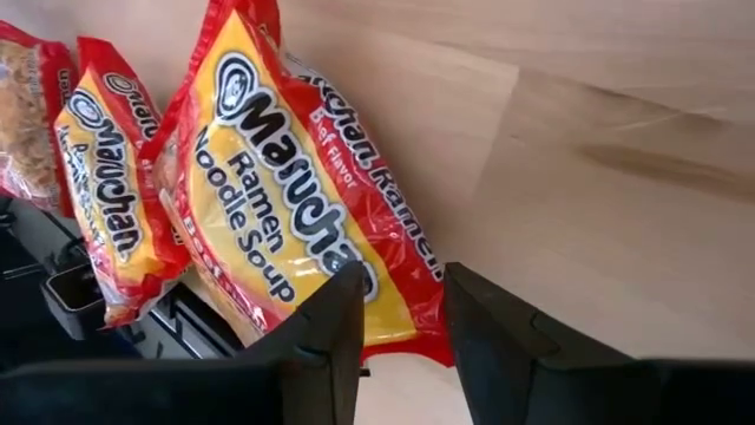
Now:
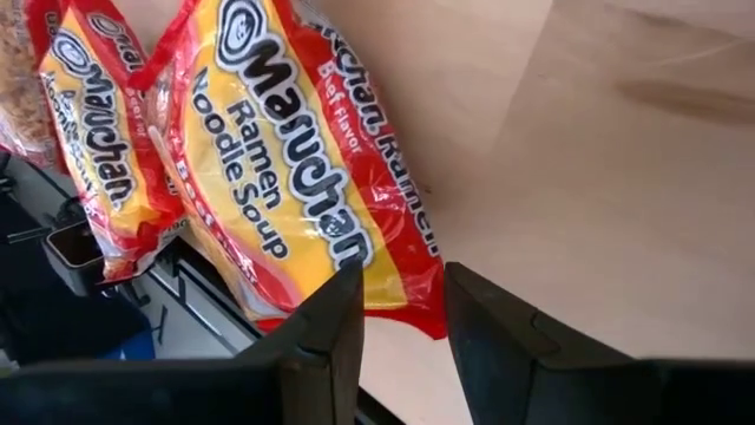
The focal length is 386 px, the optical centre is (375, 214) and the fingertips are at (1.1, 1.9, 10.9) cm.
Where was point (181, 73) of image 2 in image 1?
[185, 137]
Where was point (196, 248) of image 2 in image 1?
[199, 295]
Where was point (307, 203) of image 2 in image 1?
[309, 242]
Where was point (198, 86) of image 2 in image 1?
[200, 144]
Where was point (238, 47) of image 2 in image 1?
[234, 103]
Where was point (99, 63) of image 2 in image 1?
[112, 117]
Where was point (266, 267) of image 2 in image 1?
[274, 313]
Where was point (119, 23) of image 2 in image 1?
[132, 80]
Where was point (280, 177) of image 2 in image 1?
[281, 220]
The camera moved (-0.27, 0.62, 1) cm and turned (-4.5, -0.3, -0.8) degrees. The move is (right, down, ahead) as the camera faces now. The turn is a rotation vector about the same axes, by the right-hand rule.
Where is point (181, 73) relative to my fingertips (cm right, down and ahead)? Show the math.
Same point in image 1: (185, 137)
Lens distortion: small
Without the rotation = (185, 137) rotated by (4.5, 0.3, 0.8) degrees = (185, 102)
Disparity in y = 102 − 73 = 29 px
Pixels from centre = 102 − 214 = -112 px
Depth = (focal length × move down − pixels from centre × move ahead) / disparity = (386 × 0.62 − (-112) × 1) / 29 = (239.32 − (-112)) / 29 = 351.32 / 29 = 12.1 cm
Right of the camera = (x − centre x) × depth / focal length = (181 − 375) × 12.1 / 386 = -6.1 cm
Down from the camera = (y − centre y) × depth / focal length = (73 − 214) × 12.1 / 386 = -4.4 cm
Offset = (right, down, depth) − fingertips = (-6.1, -4.4, 12.1) − (1.1, 1.9, 10.9) = (-7.2, -6.3, 1.2) cm
Between the fingers? no
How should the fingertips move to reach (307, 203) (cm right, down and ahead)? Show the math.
Same point in image 1: (309, 242)
Lens distortion: small
Without the rotation = (309, 242) rotated by (4.5, 0.3, 0.8) degrees = (311, 211)
Disparity in y = 211 − 203 = 8 px, too small to triangulate
Depth ≈ 11.3 cm
Right of the camera = (x − centre x) × depth / focal length = (307 − 375) × 11.3 / 386 = -2.0 cm
Down from the camera = (y − centre y) × depth / focal length = (203 − 214) × 11.3 / 386 = -0.3 cm
Offset = (right, down, depth) − fingertips = (-2.0, -0.3, 11.3) − (1.1, 1.9, 10.9) = (-3.1, -2.2, 0.4) cm
Between the fingers? no
